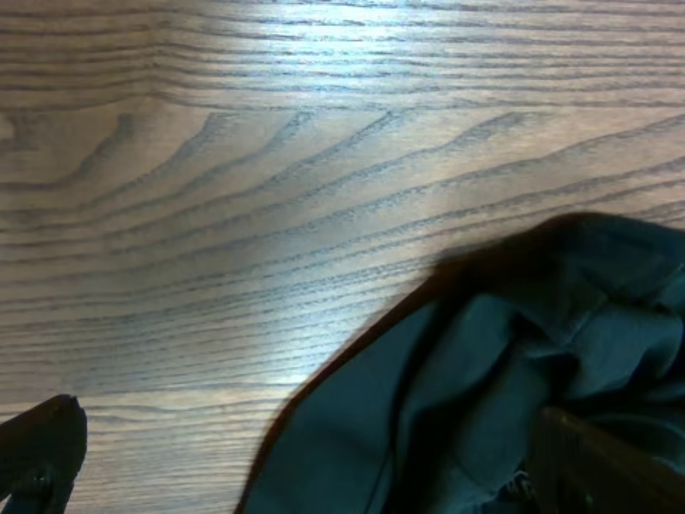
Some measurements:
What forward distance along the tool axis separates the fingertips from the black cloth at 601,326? 6.6 centimeters.
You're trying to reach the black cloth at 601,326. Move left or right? Right.
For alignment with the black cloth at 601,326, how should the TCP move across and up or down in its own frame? 10.4 centimeters to the right, then 2.1 centimeters down.
